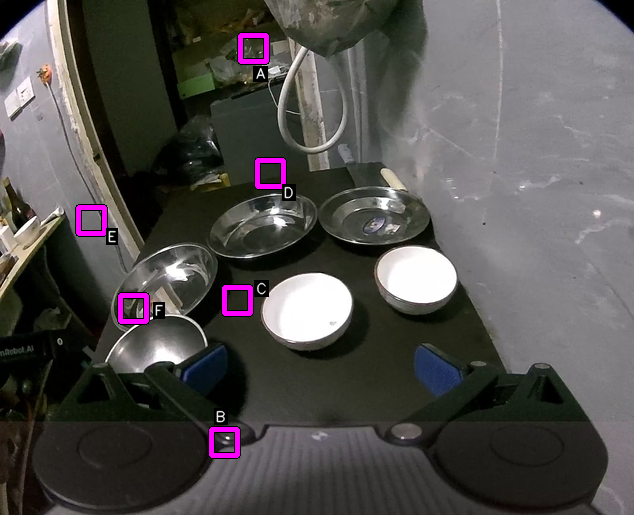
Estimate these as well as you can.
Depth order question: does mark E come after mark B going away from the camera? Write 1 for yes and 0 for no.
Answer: 1
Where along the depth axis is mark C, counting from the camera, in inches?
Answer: The estimated depth of mark C from the camera is 12.9 inches.
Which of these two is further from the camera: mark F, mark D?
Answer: Between mark F and mark D, the greater distance from the camera belongs to mark D.
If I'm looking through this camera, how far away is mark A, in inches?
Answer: The scene depth at mark A is 57.0 inches.
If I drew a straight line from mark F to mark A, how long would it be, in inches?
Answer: Mark F and mark A sit about 74.7 inches from each other.
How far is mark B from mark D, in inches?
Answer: Measured point to point, mark B and mark D are 49.3 inches apart.
